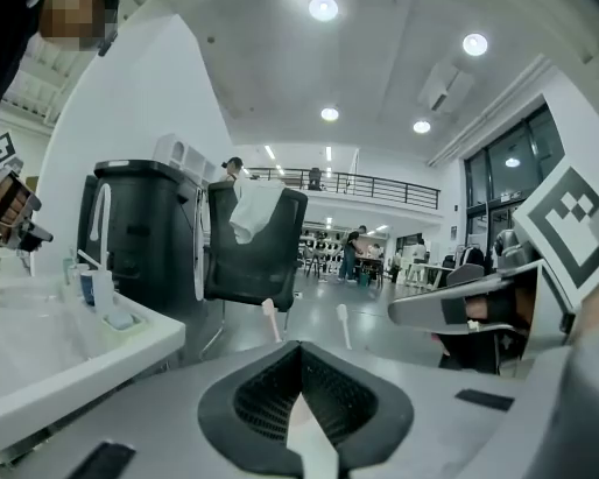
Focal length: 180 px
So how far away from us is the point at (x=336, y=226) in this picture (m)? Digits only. 6.39
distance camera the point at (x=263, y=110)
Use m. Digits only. 5.16
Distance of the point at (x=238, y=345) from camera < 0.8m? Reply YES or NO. NO.
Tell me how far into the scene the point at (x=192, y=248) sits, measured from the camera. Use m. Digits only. 0.98
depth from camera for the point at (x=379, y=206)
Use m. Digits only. 5.68
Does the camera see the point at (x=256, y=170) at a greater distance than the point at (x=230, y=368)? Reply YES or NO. YES.
